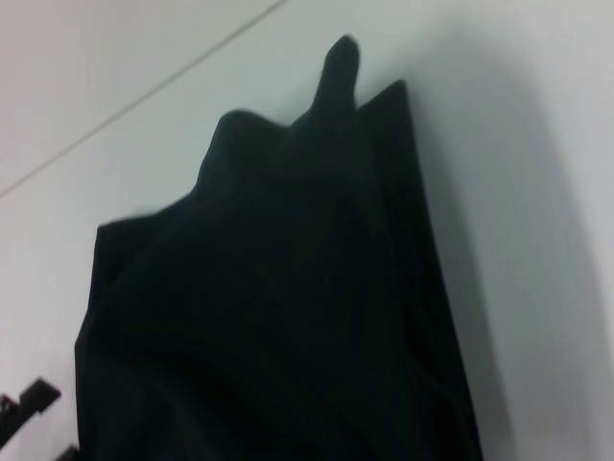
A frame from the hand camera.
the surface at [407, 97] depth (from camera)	27 cm
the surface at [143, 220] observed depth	39 cm
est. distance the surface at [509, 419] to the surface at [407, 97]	15 cm
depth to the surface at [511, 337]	22 cm
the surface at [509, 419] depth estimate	22 cm
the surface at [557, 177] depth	22 cm
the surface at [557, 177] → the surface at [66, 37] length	50 cm
